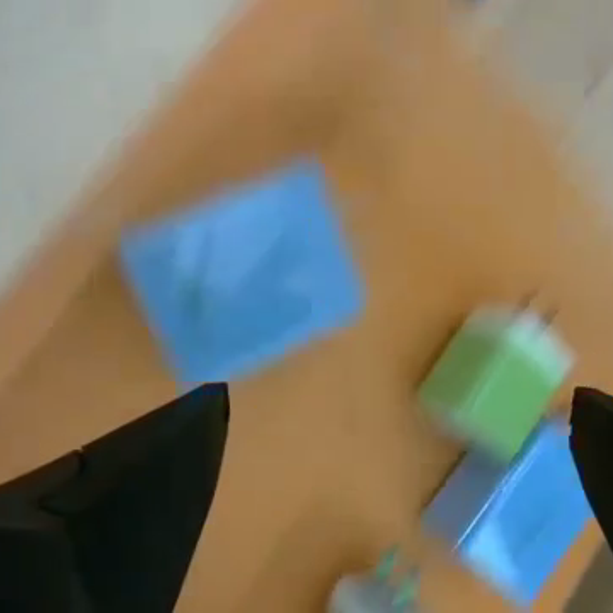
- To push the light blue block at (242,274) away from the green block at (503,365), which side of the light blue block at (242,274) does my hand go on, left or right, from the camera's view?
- right
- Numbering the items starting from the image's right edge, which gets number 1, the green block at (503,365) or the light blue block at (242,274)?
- the green block
